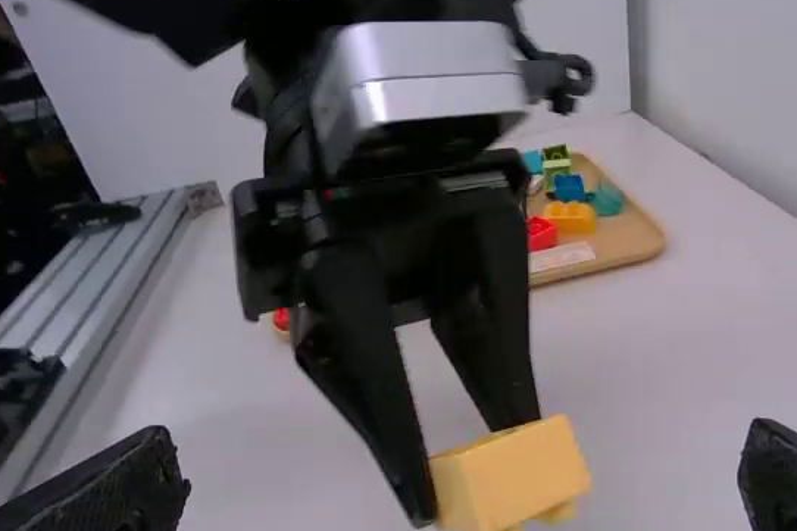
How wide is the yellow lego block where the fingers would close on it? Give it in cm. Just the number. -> 2.1
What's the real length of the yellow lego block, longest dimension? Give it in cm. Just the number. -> 4.1
